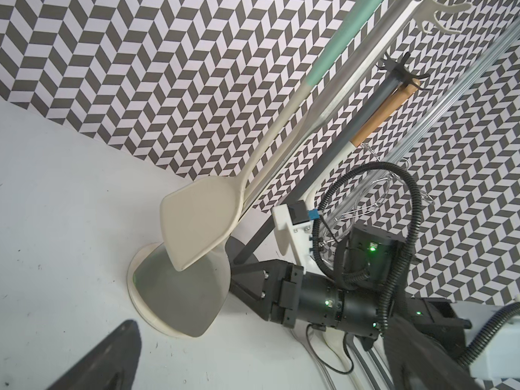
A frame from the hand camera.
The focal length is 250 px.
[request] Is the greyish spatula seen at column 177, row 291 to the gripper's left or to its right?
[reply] left
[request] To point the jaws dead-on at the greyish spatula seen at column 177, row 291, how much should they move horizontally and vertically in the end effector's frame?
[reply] 8.4 cm left and 14.7 cm down
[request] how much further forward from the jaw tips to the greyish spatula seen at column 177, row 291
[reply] 14.2 cm
